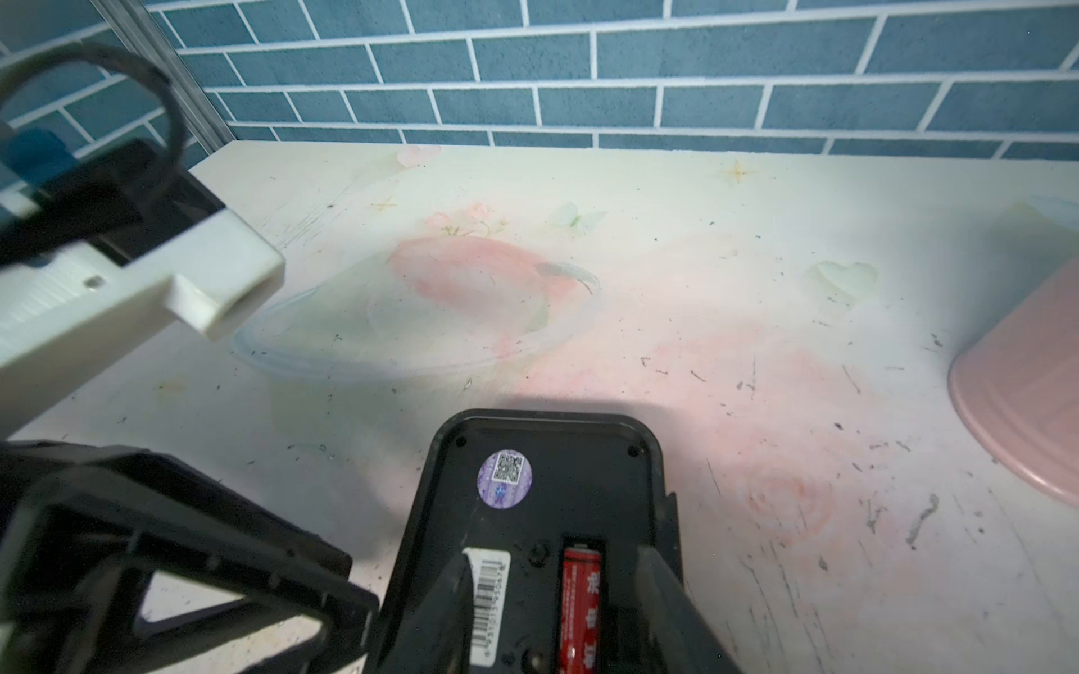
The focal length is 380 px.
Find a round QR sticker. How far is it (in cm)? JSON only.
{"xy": [506, 476], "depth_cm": 15.8}
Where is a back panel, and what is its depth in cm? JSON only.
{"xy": [542, 495], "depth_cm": 15.3}
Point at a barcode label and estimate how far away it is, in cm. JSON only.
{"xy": [487, 601], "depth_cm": 13.1}
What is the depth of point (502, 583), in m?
0.135
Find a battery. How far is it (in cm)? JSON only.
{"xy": [580, 612], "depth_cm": 12.8}
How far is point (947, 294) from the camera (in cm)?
23.4
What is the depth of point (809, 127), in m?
0.346
